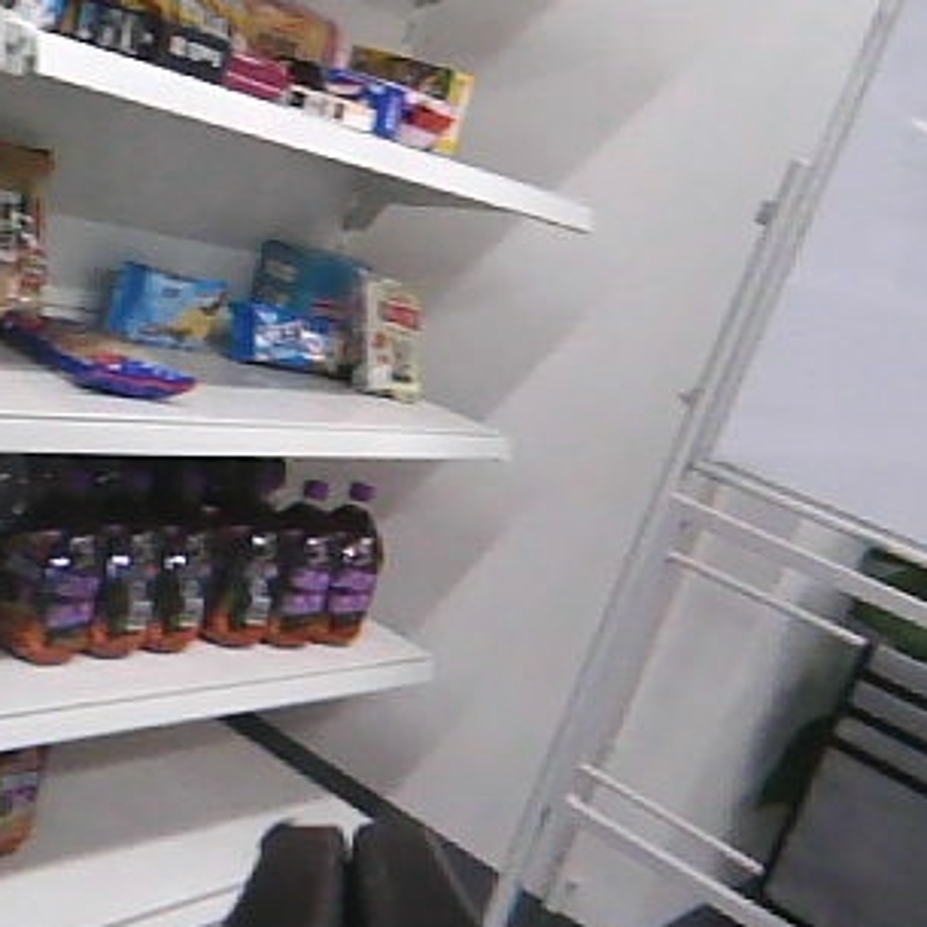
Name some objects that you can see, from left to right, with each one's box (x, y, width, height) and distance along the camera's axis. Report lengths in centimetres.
- dark soda bottle: [88, 462, 70, 198]; 153.8 cm
- blue snack bag: [103, 261, 125, 85]; 165.2 cm
- dark soda bottle: [143, 462, 73, 191]; 161.6 cm
- dark soda bottle: [204, 459, 82, 188]; 167.6 cm
- dark soda bottle: [267, 480, 70, 167]; 172.3 cm
- dark soda bottle: [319, 480, 64, 167]; 178.6 cm

